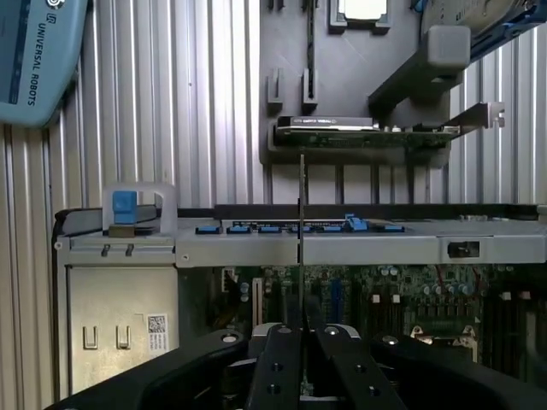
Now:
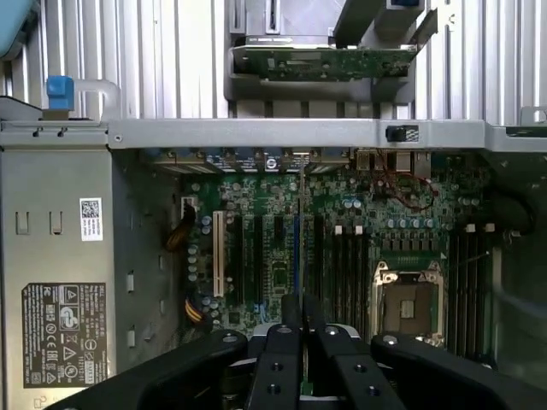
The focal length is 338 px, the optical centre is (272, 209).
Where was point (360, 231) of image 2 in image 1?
[397, 300]
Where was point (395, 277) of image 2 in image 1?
[430, 341]
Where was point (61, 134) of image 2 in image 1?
[129, 253]
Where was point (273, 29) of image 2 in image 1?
[311, 98]
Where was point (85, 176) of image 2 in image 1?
[152, 292]
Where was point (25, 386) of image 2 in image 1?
out of view
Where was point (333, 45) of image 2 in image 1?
[376, 126]
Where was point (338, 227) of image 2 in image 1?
[376, 296]
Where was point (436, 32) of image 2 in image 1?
[486, 127]
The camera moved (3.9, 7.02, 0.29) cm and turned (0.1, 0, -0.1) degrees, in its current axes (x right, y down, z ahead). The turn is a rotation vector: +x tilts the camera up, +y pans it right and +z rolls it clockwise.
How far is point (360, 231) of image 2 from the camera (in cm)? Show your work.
Same point in image 1: (397, 300)
Lens distortion: small
Corrected for the turn = (397, 300) rotated by (-0.1, 0, 0.1) degrees = (397, 301)
Shift in y = 301 − 231 = 70 px
Pixels from centre = 301 − 209 = 92 px
Depth = (focal length × move down − pixels from centre × move ahead) ÷ shift = (338 × 7.02 − 92 × 0.29) ÷ 70 = (2372.76 − 26.68) ÷ 70 = 2346.08 ÷ 70 = 33.5 cm
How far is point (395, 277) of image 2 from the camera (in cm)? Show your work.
Same point in image 1: (430, 341)
Lens distortion: small
Corrected for the turn = (430, 341) rotated by (-0.1, 0, 0.1) degrees = (430, 342)
Shift in y = 342 − 277 = 65 px
Pixels from centre = 342 − 209 = 133 px
Depth = (focal length × move down − pixels from centre × move ahead) ÷ shift = (338 × 7.02 − 133 × 0.29) ÷ 65 = (2372.76 − 38.57) ÷ 65 = 2334.19 ÷ 65 = 35.9 cm
